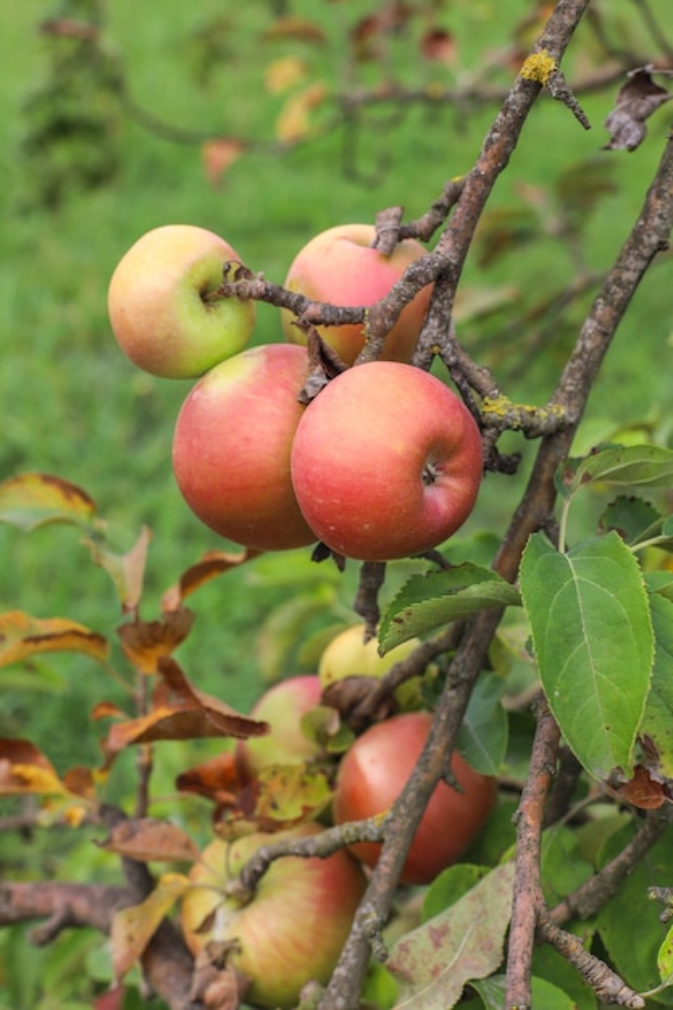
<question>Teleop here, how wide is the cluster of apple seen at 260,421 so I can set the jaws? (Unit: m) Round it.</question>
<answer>0.13m or so.</answer>
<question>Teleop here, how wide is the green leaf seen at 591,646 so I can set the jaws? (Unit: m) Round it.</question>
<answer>0.04m or so.</answer>
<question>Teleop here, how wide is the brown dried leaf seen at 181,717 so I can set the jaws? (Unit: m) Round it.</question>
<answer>0.03m or so.</answer>
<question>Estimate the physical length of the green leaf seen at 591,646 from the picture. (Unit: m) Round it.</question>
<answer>About 0.08m.</answer>
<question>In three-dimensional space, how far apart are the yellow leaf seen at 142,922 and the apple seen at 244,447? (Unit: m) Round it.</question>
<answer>Looks like 0.25m.</answer>
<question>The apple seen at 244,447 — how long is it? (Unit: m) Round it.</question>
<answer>It measures roughly 0.07m.</answer>
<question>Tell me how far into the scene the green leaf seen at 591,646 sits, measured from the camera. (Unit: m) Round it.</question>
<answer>About 0.66m.</answer>
